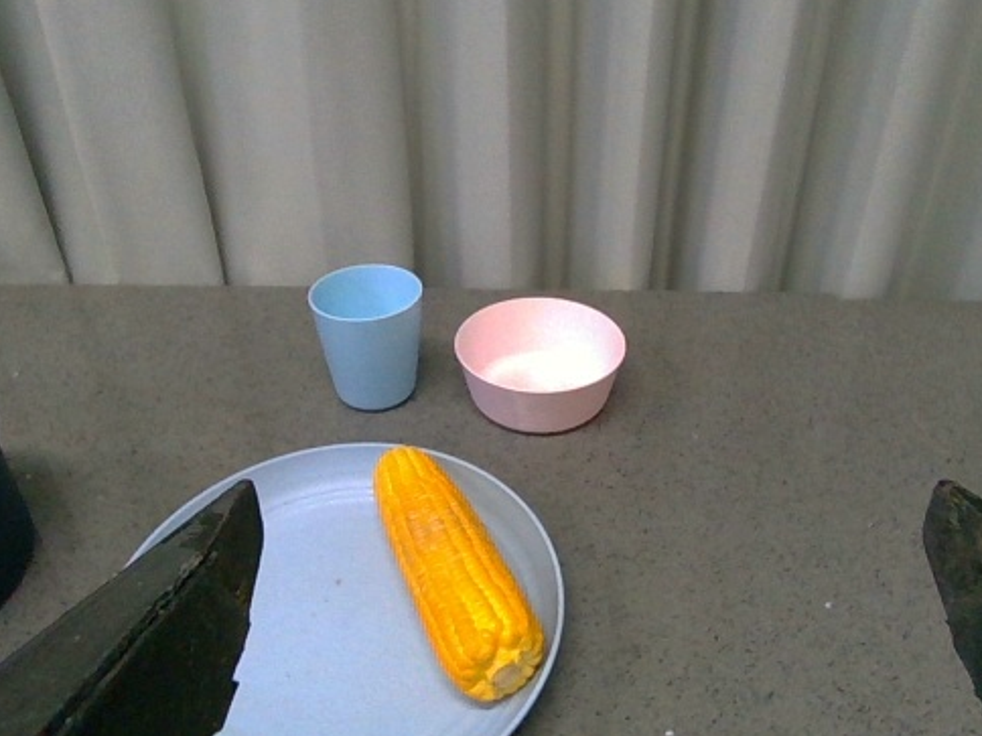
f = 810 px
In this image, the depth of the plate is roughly 37.3 cm.
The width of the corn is 4.4 cm.
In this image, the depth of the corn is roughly 35.7 cm.
